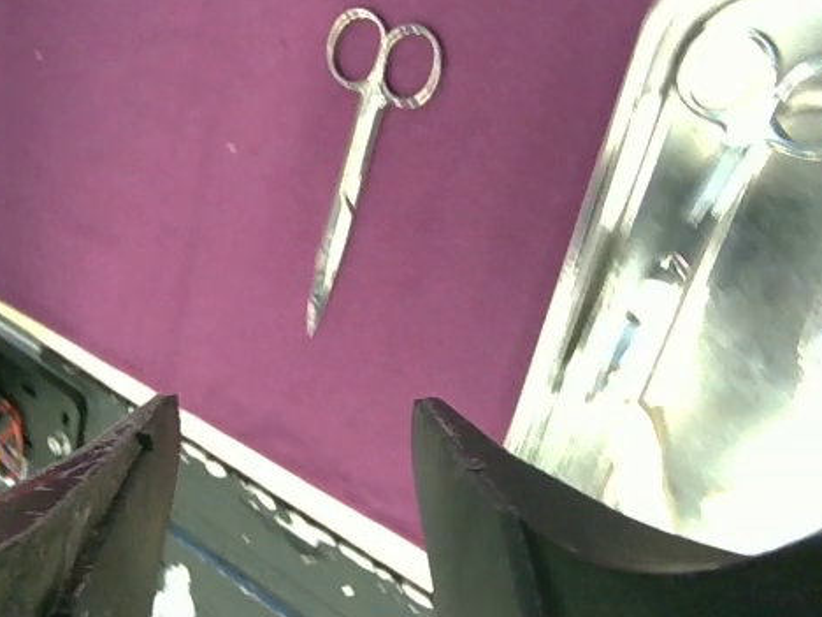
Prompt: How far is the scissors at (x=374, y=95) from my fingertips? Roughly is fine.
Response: 17 cm

